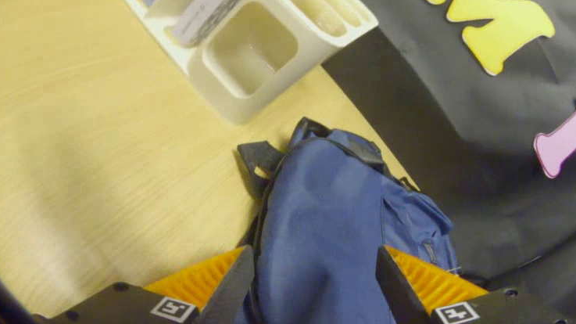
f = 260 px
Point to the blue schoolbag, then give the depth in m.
(330, 246), 0.196 meters
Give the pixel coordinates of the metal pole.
I can't tell, because I don't see any metal pole.
